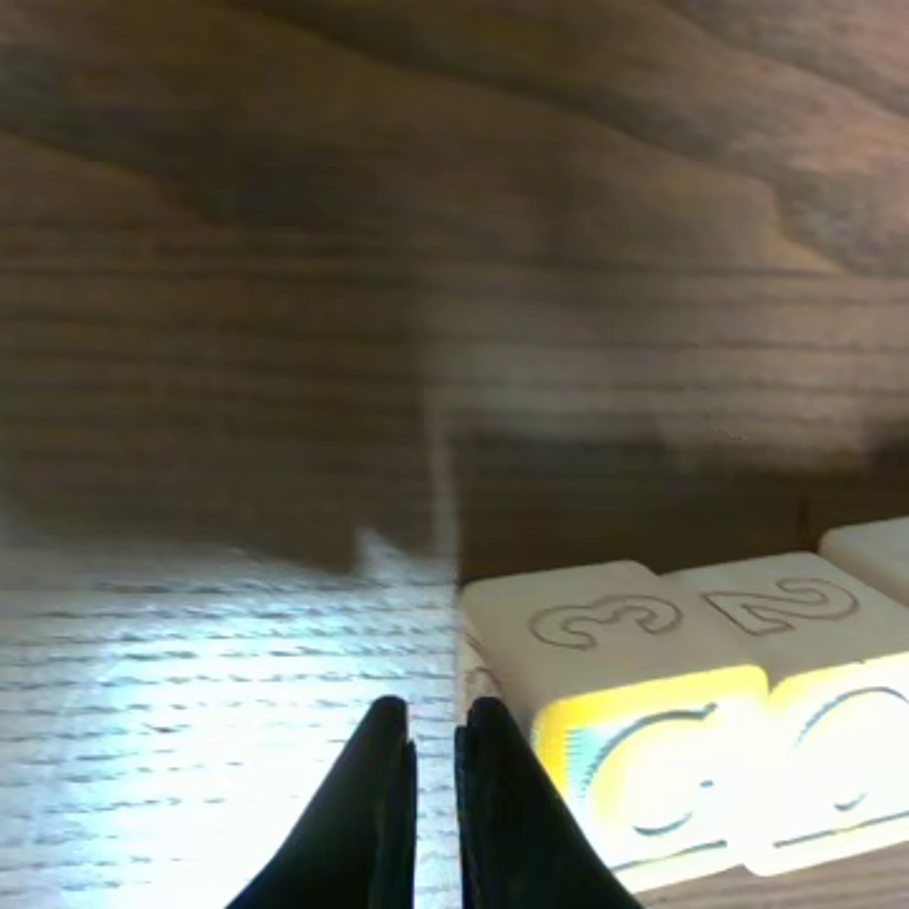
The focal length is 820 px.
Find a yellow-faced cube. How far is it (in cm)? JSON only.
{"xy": [635, 683], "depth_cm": 9.1}
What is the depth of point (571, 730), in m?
0.090
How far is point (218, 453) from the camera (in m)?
0.103
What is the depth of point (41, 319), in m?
0.094
